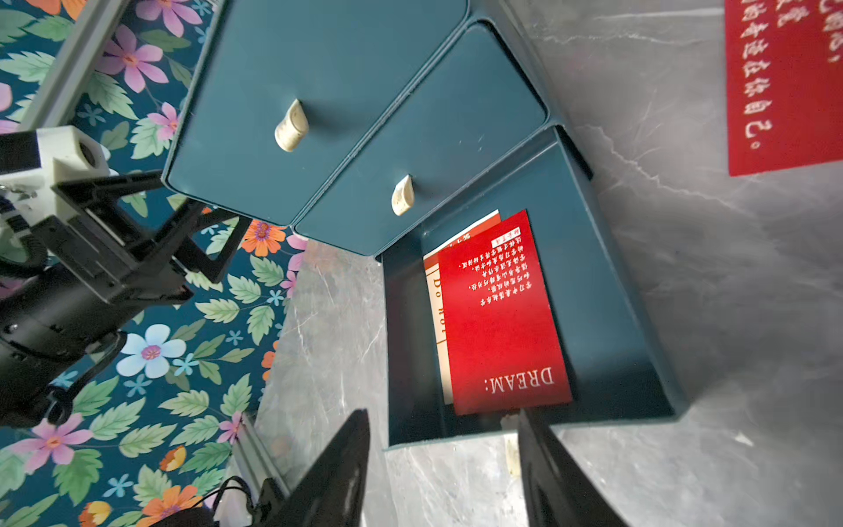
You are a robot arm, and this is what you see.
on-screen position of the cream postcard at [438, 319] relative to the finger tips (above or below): above
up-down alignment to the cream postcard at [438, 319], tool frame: down by 4 in
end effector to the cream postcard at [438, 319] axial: 7 in
